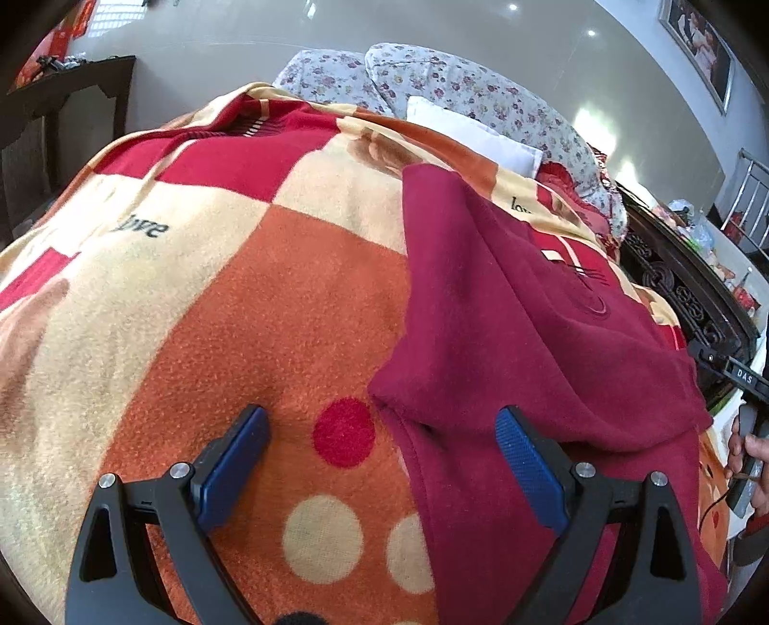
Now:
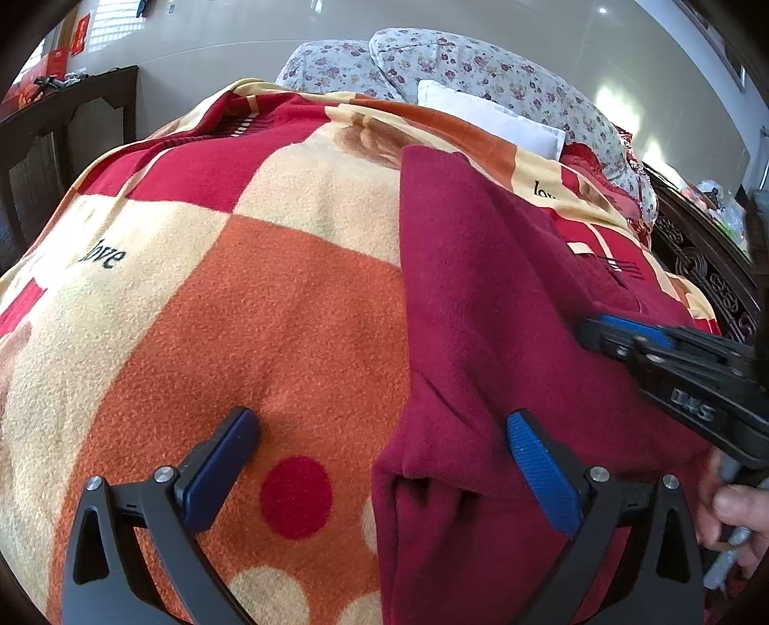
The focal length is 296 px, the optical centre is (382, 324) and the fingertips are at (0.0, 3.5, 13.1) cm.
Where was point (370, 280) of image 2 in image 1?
[390, 267]
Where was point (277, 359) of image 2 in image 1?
[323, 318]
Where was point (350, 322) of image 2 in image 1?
[378, 296]
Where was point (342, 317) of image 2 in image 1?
[371, 292]
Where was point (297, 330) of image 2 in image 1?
[337, 299]
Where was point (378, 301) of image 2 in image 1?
[396, 283]
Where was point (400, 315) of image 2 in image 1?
[413, 295]
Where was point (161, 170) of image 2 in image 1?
[191, 158]
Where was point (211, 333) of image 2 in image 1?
[264, 296]
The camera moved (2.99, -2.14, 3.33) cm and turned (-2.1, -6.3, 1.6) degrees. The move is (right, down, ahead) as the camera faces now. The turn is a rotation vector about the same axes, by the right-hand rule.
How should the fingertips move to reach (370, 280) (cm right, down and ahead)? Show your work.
Same point in image 1: (390, 267)
Lens distortion: small
Without the rotation = (390, 267) rotated by (2.1, 6.3, -1.6) degrees = (421, 254)
Shift in x = 421 − 370 = 51 px
Pixels from centre = 421 − 382 = 39 px
Depth = (focal length × move right − pixels from centre × move ahead) / shift = (296 × 2.99 − 39 × 3.33) / 51 = (885.04 − 129.87) / 51 = 755.17 / 51 = 14.8 cm
Right of the camera = (x − centre x) × depth / focal length = (370 − 382) × 14.8 / 296 = -0.6 cm
Down from the camera = (y − centre y) × depth / focal length = (280 − 324) × 14.8 / 296 = -2.2 cm
From the fingertips = (right, down, depth) − fingertips = (-0.6, -2.2, 14.8) − (0.0, 3.5, 13.1) = (-0.6, -5.7, 1.7) cm
If I closed now, would that point be between the fingertips? no
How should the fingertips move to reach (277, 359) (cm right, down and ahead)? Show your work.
Same point in image 1: (323, 318)
Lens distortion: small
Without the rotation = (323, 318) rotated by (2.1, 6.3, -1.6) degrees = (356, 308)
Shift in x = 356 − 277 = 79 px
Pixels from centre = 356 − 382 = -26 px
Depth = (focal length × move right − pixels from centre × move ahead) / shift = (296 × 2.99 − (-26) × 3.33) / 79 = (885.04 − (-86.58)) / 79 = 971.62 / 79 = 12.3 cm
Right of the camera ≈ -4.6 cm
Down from the camera ≈ 1.5 cm
From the fingertips = (right, down, depth) − fingertips = (-4.6, 1.5, 12.3) − (0.0, 3.5, 13.1) = (-4.6, -2.0, -0.8) cm
If I closed now, would that point be between the fingertips? no
